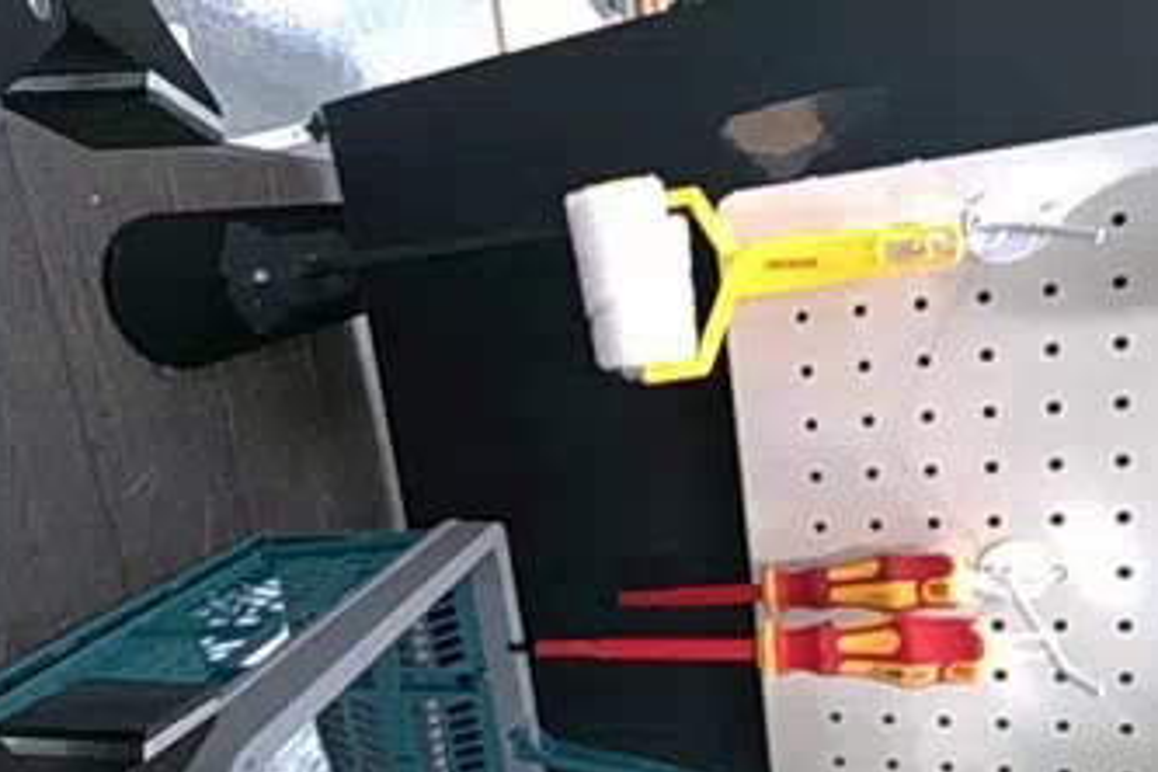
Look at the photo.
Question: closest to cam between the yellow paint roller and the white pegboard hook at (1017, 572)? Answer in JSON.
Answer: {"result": "yellow paint roller"}

